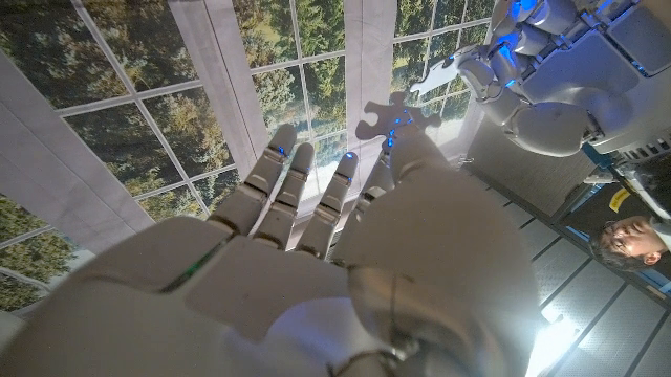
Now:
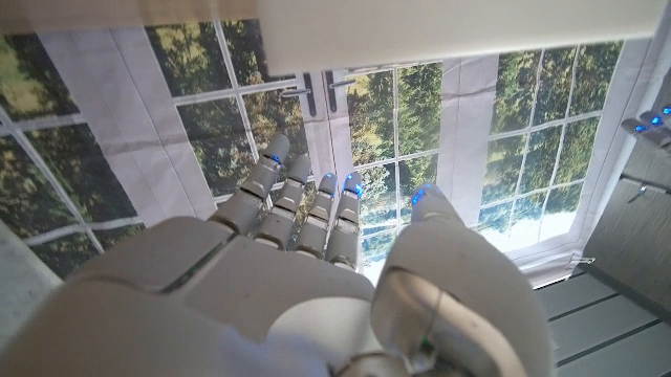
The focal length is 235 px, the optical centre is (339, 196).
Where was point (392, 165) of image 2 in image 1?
[296, 69]
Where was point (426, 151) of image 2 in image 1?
[331, 52]
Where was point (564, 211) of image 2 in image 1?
[456, 118]
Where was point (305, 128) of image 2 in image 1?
[172, 10]
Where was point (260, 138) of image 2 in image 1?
[104, 21]
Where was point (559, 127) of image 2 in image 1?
[456, 32]
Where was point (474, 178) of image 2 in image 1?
[381, 85]
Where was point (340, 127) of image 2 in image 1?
[222, 12]
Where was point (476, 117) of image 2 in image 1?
[381, 14]
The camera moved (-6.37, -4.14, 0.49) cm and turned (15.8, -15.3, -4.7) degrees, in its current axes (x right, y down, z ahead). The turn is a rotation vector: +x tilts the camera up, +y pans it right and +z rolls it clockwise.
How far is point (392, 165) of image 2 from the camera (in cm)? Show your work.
In image 1: (296, 69)
Lens distortion: small, but non-square pixels can throw off triangulation
Depth: about 60.1 cm
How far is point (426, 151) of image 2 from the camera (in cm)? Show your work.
In image 1: (331, 52)
Lens distortion: small, but non-square pixels can throw off triangulation
Depth: about 60.4 cm
